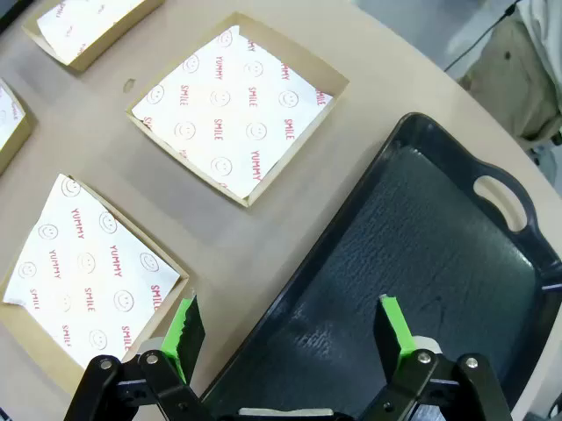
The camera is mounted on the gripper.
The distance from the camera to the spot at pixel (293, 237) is 25 centimetres.
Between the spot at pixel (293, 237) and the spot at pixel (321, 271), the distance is 4 centimetres.
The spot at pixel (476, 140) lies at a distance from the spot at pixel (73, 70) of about 43 centimetres.
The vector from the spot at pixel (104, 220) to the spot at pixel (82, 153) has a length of 7 centimetres.
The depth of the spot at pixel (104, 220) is 22 centimetres.
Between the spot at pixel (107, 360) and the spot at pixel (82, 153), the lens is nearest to the spot at pixel (107, 360).
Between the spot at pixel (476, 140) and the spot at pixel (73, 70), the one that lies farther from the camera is the spot at pixel (476, 140).
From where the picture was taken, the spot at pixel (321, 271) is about 25 centimetres away.
